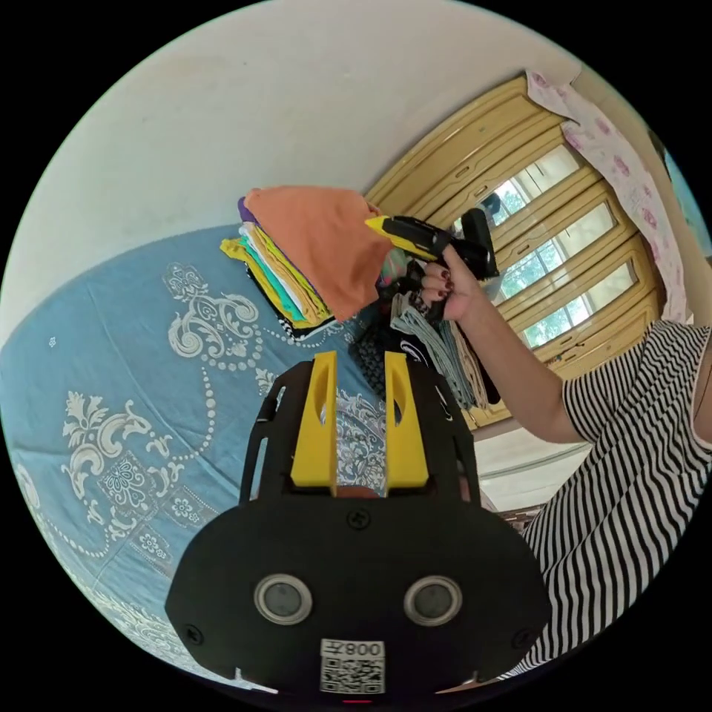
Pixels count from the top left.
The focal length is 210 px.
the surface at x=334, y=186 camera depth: 0.903 m
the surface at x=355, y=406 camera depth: 0.696 m
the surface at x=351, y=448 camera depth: 0.610 m
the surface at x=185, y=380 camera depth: 0.385 m
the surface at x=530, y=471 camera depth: 1.738 m
